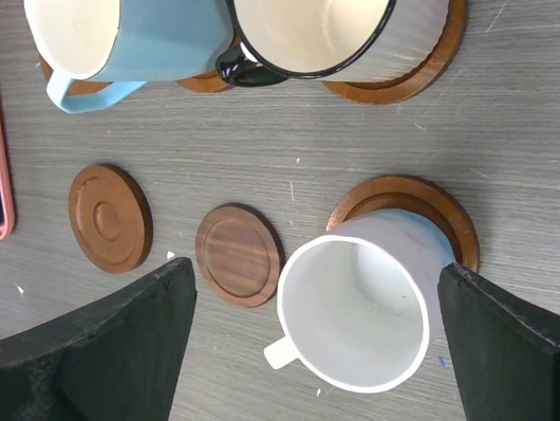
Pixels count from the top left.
**Question:** Operator question: is the white mug at (359, 317) on the right of the gripper?
**Answer:** Yes.

**Question:** Find the left/right offset of the brown coaster at (391, 92) relative to the tips of the gripper. Tell me briefly.
**Answer:** 4.6 cm to the right, approximately.

**Question:** How far is the brown coaster at (391, 92) beyond where the jaws currently end, along the gripper axis? Tell me briefly.
**Answer:** Still 16.5 cm.

